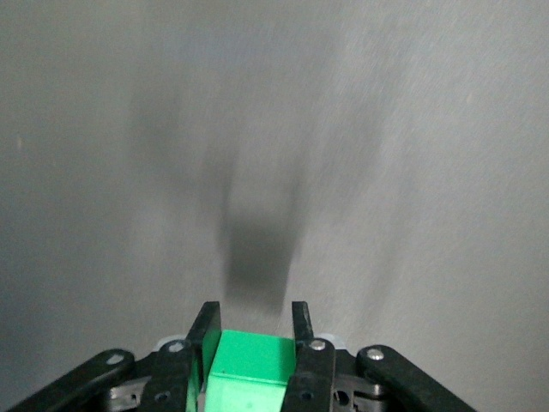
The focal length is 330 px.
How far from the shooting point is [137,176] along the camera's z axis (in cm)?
19.6

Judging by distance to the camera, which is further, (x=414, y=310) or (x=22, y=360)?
(x=22, y=360)

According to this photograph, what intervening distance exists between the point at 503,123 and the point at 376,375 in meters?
0.15

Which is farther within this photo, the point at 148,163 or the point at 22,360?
the point at 22,360

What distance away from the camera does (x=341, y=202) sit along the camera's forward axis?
0.19 m

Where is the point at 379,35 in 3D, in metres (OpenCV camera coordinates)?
(0.055, -0.093, 0.176)

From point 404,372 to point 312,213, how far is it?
105 mm

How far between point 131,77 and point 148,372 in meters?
0.16

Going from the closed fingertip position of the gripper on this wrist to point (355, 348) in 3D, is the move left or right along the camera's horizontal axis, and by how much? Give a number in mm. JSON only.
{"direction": "right", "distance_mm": 59}

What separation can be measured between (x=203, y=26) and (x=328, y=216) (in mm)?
126

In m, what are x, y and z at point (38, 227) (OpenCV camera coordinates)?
(-0.148, 0.011, 0.204)

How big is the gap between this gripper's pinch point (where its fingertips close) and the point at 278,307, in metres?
0.04

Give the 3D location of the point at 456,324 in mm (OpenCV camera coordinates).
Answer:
(107, 69, 197)

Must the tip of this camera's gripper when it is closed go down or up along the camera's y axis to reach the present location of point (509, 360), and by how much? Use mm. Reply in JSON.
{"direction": "down", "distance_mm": 29}

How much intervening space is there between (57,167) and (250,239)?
0.406 feet

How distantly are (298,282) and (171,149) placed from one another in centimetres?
10.8

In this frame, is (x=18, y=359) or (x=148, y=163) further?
(x=18, y=359)

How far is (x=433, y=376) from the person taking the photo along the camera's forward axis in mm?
203

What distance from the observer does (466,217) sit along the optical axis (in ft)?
0.61

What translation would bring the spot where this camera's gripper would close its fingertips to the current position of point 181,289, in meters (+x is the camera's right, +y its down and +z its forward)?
(-0.049, -0.013, 0.040)

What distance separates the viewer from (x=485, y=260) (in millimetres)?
190

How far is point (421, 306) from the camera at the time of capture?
19.7 cm

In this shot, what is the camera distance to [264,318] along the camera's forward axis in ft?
0.67

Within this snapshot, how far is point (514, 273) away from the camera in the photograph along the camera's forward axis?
0.19 meters

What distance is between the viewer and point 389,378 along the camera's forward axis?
0.10m
